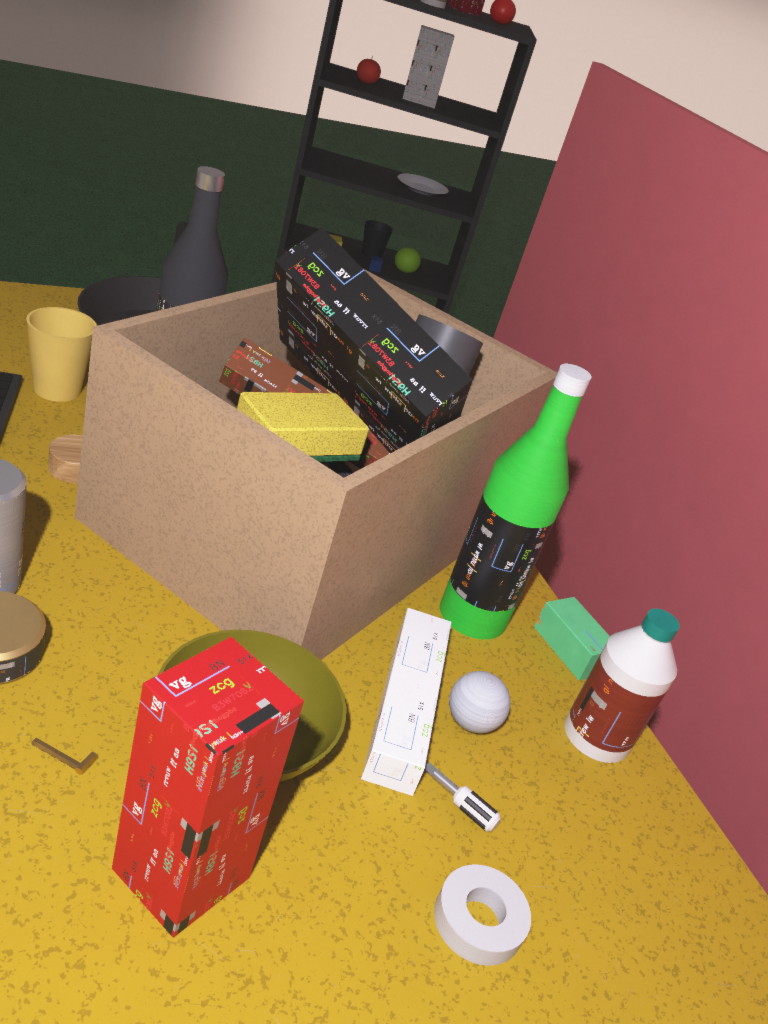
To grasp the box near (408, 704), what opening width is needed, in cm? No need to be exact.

About 5 centimetres, judging by the image.

